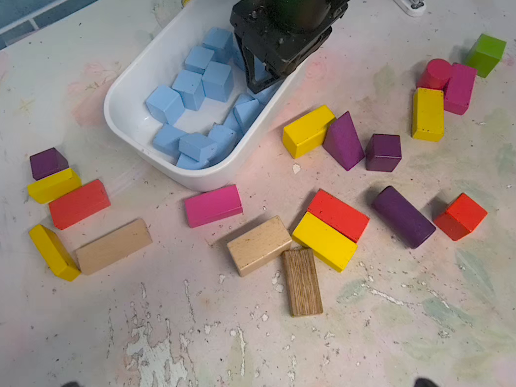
How far left or right, up or down, and forward or back must the fingertips move to reach the blue block at (166, 107)?
(1) right: 94 millimeters, up: 1 millimeter and forward: 327 millimeters
(2) left: 94 millimeters, up: 1 millimeter and forward: 327 millimeters
Answer: 2
how far is the purple wooden cylinder at (412, 226) away from the gripper tips
(1) 280 millimeters
(2) 170 millimeters
Answer: 1
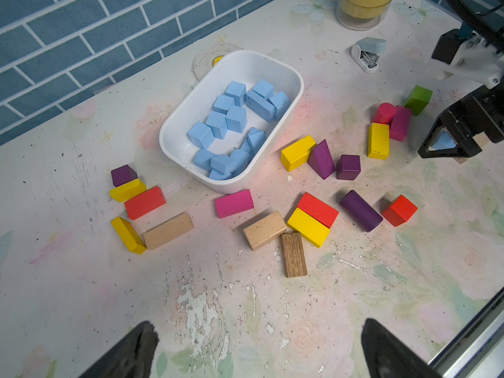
how far is the red cube at (401, 210) away from the gripper tips
(1) 305 millimeters
(2) 216 millimeters
(3) 153 millimeters
Answer: 1
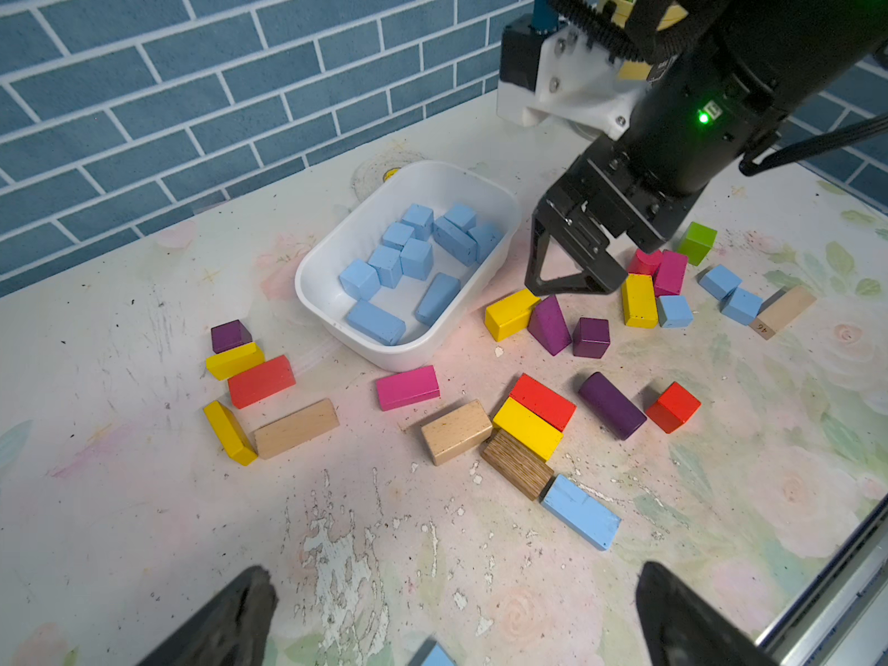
how far is the purple wooden cylinder at (603, 396) away from the gripper tips
(1) 289 millimeters
(2) 456 millimeters
Answer: 1
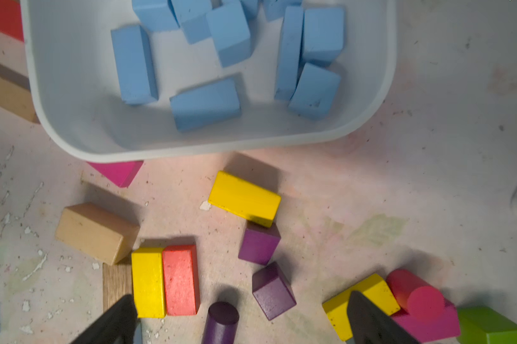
how far is the blue brick at (206, 105) away from the gripper tips
(1) 26 millimeters
(2) 149 millimeters
(3) 83 millimeters
(4) 46 millimeters
Answer: 2
